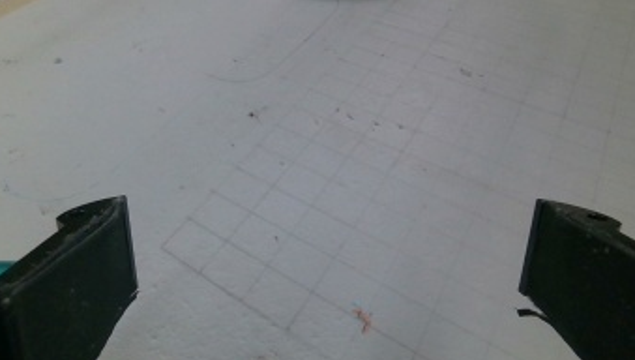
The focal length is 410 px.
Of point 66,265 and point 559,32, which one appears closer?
point 66,265

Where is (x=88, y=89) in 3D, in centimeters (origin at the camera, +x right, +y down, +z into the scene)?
(-15.2, -6.0, 26.0)

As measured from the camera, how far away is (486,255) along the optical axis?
193 millimetres

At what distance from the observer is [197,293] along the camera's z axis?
17.3 cm

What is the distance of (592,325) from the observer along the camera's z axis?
80 mm

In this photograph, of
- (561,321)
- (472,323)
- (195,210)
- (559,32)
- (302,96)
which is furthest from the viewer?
(559,32)

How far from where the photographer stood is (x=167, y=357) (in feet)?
0.510

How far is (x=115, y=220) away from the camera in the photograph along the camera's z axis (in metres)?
0.083

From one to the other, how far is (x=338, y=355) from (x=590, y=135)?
7.81 inches

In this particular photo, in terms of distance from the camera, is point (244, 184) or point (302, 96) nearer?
point (244, 184)

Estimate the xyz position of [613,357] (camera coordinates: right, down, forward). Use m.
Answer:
(0.053, 0.032, 0.075)

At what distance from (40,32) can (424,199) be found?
31.1cm

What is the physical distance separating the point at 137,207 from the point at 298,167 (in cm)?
8.7

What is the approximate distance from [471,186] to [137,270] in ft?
0.562

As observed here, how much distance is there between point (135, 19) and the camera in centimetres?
31.7

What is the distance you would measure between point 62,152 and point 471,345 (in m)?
0.231

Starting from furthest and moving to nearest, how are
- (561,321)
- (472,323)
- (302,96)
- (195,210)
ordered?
(302,96)
(195,210)
(472,323)
(561,321)

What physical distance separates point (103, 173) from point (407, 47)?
22.1cm

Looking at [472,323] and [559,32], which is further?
[559,32]

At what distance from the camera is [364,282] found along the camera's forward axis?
0.181 meters

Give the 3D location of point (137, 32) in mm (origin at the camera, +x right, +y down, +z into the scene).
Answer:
(-138, -113, 304)

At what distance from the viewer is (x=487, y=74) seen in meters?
0.283

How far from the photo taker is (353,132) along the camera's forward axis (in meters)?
0.242
